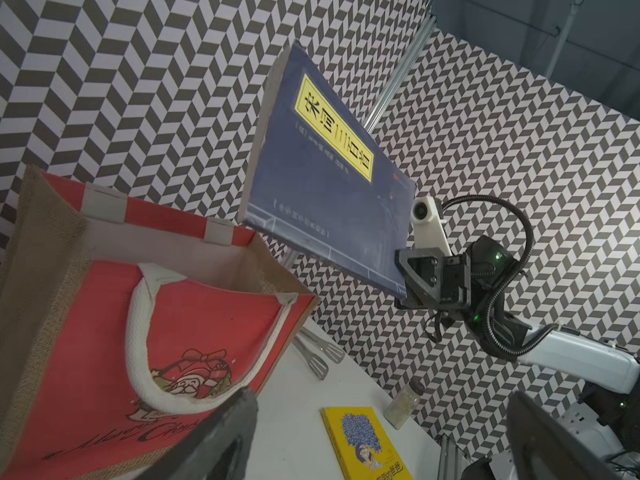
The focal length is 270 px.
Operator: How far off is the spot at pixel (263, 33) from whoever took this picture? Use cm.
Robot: about 52.9 cm
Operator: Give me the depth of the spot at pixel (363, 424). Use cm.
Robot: about 55.5 cm
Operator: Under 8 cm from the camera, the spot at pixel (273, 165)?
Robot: nope
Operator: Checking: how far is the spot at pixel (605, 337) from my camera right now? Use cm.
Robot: about 58.2 cm
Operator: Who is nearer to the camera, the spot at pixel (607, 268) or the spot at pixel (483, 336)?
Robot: the spot at pixel (483, 336)
